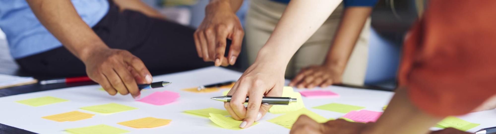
Prompt: Okay, and how long is the black pen @ [263, 99] (metres)? Answer in a sentence.
Response: Taking its longest dimension, the black pen @ [263, 99] measures about 0.128 meters.

Prompt: What's the real length of the orange sticky note @ [145, 122], longest dimension (metres)? Answer in a sentence.
Response: At full length, the orange sticky note @ [145, 122] measures close to 0.081 meters.

Prompt: So how far away from us is the red pen @ [65, 80] in this picture (metres)? Answer in a sentence.
Response: The distance from the camera to the red pen @ [65, 80] is 1.169 meters.

Prompt: Depth estimate for the orange sticky note @ [145, 122], please. Report lengths in metres. Answer in a sentence.
Response: Measured from the camera, the orange sticky note @ [145, 122] is 0.840 meters away.

Prompt: I'm wondering whether the black pen @ [263, 99] is less wide than 0.022 meters.
Response: yes

Prompt: How much jaw opening does the red pen @ [65, 80] require (metres)? Answer in a sentence.
Response: Measured across, the red pen @ [65, 80] comes to 0.010 meters.

Prompt: What is the length of the pink sticky note @ [319, 93] at its widest or tallest, whichever is longer (metres)? Answer in a sentence.
Response: In real life, the pink sticky note @ [319, 93] is about 0.073 meters long.

